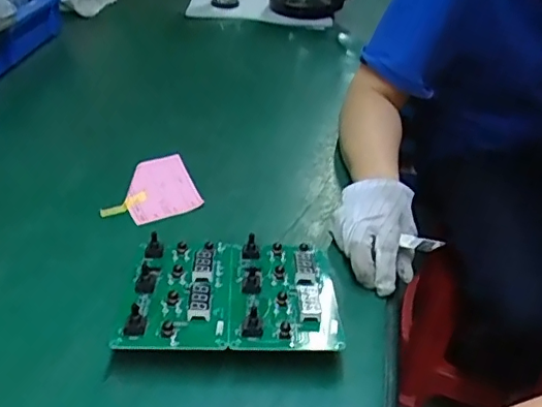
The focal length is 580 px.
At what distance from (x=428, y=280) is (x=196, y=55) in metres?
0.713

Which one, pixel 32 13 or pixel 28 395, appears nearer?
pixel 28 395

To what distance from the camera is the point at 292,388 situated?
490mm

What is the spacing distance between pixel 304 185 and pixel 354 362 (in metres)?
0.294

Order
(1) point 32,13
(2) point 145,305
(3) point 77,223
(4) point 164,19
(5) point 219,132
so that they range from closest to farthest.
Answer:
(2) point 145,305, (3) point 77,223, (5) point 219,132, (1) point 32,13, (4) point 164,19

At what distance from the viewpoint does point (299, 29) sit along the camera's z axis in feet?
4.025

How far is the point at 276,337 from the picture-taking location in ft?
1.651

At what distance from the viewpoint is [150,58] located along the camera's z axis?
4.443 feet

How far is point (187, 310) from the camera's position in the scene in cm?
52.2

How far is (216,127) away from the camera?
886mm

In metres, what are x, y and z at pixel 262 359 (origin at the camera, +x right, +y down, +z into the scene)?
(-0.007, 0.133, 0.496)

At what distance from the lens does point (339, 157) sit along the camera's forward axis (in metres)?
0.805

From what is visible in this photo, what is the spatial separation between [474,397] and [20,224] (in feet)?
3.136

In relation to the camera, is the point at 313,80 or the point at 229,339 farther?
the point at 313,80

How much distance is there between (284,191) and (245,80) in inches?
17.05

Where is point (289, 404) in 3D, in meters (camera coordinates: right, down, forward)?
(0.015, 0.167, 0.483)

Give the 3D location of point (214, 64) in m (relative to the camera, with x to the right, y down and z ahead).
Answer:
(-0.119, -0.290, 1.211)

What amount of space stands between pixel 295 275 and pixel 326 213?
0.144m

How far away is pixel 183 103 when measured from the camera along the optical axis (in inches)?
39.99

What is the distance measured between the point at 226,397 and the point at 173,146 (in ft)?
1.485

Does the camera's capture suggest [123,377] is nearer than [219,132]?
Yes

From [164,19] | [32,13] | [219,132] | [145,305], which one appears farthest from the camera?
[164,19]

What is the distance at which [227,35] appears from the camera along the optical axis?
49.50 inches
